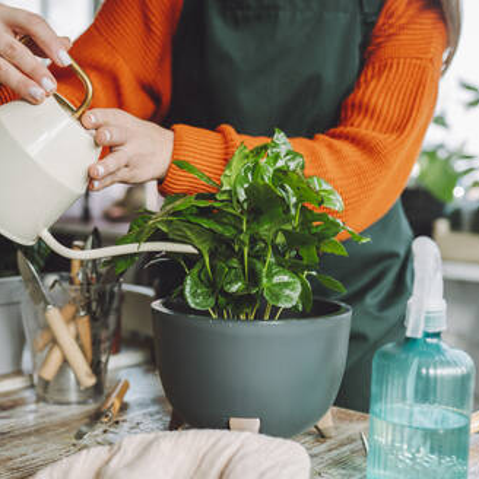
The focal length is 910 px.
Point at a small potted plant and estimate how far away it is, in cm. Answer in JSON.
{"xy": [251, 294], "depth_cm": 90.0}
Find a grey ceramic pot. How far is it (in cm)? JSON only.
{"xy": [251, 365], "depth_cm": 85.0}
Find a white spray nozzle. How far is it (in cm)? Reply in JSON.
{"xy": [425, 288], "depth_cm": 83.0}
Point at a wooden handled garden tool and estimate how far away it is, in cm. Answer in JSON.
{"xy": [473, 422], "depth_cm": 89.9}
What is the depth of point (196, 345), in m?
0.863
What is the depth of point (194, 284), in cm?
86.9
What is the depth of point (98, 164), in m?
0.917
